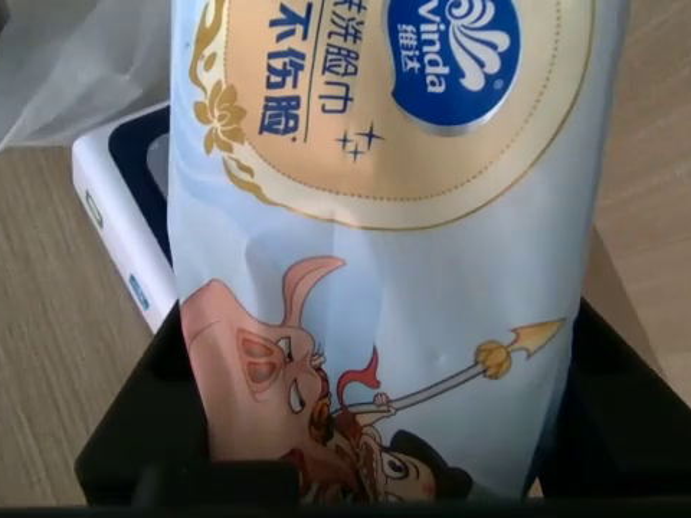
Query: Which one is less deep in the scene, the surface at (147, 184) or the surface at (690, 262)?
(1) the surface at (147, 184)
(2) the surface at (690, 262)
Result: 1
Query: Pick the farther one: the surface at (628, 134) or the surface at (15, 236).
(1) the surface at (628, 134)
(2) the surface at (15, 236)
Result: 1
Query: Can you tell how far the surface at (30, 443) is from the camera?
(1) 447 mm
(2) 213 mm
Result: 2
Query: Estimate, in the real 3D scene, the distance from the surface at (30, 443) to the surface at (15, 236).
(1) 208 mm
(2) 426 mm
(3) 102 mm
Result: 3
Query: Find the depth of the surface at (33, 36).
(1) 194 mm
(2) 111 mm
(3) 64 mm
Result: 1
Query: Roughly how far is the surface at (33, 36) from the surface at (147, 184) in the actual scene?
(1) 79 mm
(2) 236 mm
(3) 136 mm
(4) 45 mm
Result: 1
Query: What depth would a depth sensor at the camera report for the surface at (101, 36)?
(1) 106 mm
(2) 211 mm
(3) 421 mm
(4) 53 mm
Result: 2
